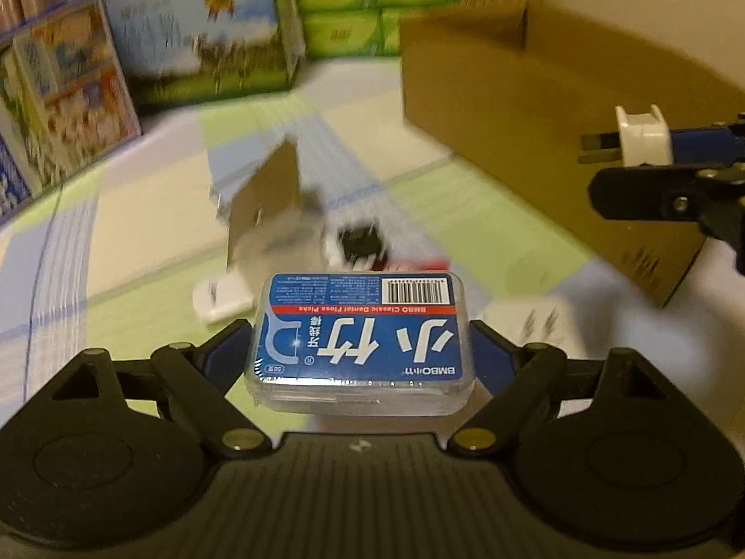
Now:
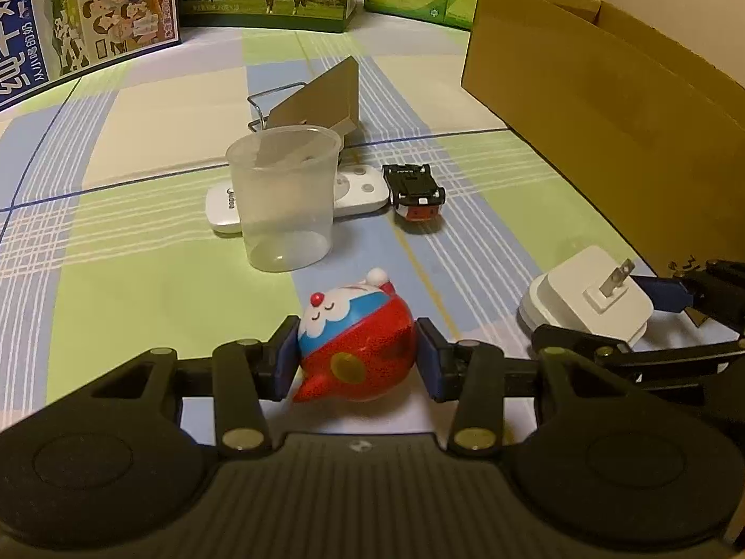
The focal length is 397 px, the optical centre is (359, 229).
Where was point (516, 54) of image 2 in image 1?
[444, 87]
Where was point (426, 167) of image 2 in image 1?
[373, 225]
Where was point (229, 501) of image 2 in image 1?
on the gripper
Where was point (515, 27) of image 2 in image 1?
[438, 62]
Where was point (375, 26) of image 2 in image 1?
[320, 76]
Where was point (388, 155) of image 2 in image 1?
[343, 214]
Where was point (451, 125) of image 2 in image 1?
[398, 168]
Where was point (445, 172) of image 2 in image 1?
[395, 219]
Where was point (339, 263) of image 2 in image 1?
hidden
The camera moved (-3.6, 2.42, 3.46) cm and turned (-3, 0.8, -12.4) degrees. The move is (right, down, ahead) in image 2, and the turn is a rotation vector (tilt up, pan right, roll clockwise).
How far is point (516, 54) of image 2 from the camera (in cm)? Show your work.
In image 1: (444, 87)
Lens distortion: too large to triangulate
Depth ~ 30.8 cm
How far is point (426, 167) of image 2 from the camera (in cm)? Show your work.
In image 1: (373, 225)
Lens distortion: small
Corrected for the turn = (373, 225) rotated by (3, -0.8, 12.4) degrees = (370, 207)
Parallax in x = 370 - 426 = -56 px
Pixels from centre = 370 - 359 = 11 px
Depth = (focal length * move right - pixels from centre * move ahead) / parallax = (397 * (-3.6) - 11 * 3.46) / (-56) = (-1429.2 - 38.06) / (-56) = -1467.26 / (-56) = 26.2 cm
